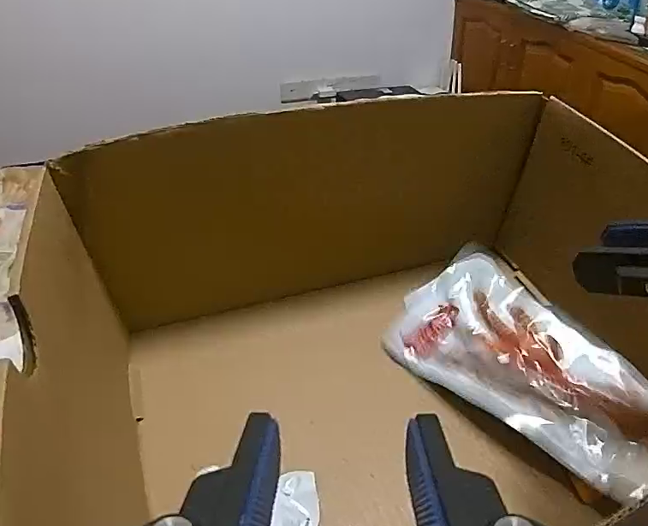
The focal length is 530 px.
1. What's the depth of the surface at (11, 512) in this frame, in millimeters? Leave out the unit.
104
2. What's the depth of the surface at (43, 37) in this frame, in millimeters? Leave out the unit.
1544
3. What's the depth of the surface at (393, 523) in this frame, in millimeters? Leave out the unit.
217
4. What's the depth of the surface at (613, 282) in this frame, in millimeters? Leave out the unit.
178
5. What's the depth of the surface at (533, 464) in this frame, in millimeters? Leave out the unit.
240
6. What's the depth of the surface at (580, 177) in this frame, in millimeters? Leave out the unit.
291
